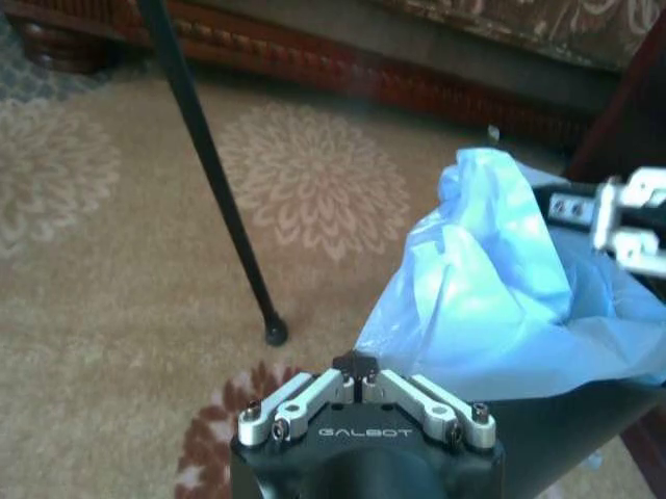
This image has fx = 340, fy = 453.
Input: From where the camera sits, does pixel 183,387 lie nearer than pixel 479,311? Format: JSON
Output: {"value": false}
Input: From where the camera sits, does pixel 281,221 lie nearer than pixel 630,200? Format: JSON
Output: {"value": false}
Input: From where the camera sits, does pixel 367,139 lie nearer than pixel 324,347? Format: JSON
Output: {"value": false}
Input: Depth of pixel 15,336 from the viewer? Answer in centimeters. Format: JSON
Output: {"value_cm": 40}
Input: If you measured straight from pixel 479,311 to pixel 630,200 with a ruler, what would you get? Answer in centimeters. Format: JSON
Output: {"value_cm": 8}
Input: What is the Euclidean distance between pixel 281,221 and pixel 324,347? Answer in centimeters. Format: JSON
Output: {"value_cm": 22}
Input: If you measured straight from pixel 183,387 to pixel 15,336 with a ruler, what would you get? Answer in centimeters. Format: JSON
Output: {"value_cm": 20}
